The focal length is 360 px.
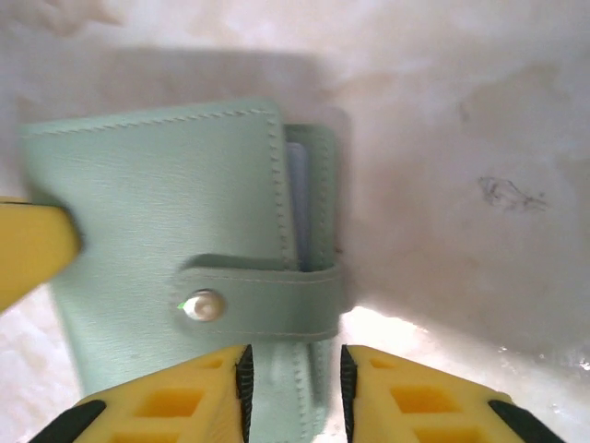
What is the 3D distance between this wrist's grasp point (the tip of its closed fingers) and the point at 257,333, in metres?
0.015

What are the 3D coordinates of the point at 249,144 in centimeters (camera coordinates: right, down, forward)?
(-1.2, -2.0, 9.1)

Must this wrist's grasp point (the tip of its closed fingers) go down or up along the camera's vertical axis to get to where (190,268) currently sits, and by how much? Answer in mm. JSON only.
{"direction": "up", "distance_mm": 24}

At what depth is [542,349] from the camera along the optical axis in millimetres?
96

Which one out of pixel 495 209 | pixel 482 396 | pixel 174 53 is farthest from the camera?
pixel 174 53

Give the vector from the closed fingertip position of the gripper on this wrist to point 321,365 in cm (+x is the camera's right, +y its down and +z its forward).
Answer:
(0.8, 1.0, 2.5)

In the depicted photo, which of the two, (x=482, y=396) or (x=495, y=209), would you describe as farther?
(x=495, y=209)

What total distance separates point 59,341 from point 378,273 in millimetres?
174

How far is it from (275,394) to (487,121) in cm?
9.8

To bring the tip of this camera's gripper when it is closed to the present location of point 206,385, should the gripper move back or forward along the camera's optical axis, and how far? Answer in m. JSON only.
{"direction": "back", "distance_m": 0.024}

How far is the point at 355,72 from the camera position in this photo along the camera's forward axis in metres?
0.100

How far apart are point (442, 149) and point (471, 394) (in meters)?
0.060

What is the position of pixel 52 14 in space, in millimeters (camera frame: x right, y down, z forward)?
(-95, -83, 141)

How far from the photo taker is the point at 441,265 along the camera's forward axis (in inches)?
4.02

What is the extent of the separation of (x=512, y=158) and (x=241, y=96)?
3.13 inches

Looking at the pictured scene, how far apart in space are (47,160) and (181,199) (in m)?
0.039

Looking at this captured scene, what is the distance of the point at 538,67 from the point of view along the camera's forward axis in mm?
83

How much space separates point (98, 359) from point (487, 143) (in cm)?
12.7

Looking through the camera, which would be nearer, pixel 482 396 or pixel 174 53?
pixel 482 396

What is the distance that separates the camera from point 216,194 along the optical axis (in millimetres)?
95

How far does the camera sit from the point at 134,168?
0.096 meters

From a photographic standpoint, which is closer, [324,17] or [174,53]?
[324,17]

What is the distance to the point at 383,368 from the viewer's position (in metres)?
0.076

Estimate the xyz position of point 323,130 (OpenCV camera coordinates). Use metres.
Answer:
(0.008, -0.028, 0.105)

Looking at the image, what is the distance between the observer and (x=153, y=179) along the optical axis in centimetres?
9.6

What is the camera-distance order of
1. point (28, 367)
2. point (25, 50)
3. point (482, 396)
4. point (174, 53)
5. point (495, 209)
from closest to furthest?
point (482, 396)
point (495, 209)
point (174, 53)
point (25, 50)
point (28, 367)

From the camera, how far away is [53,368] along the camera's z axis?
197 millimetres
